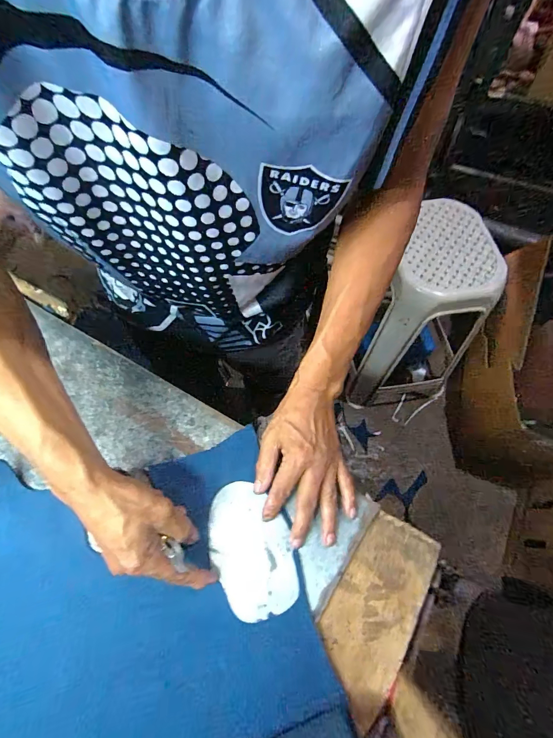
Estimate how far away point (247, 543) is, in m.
0.367
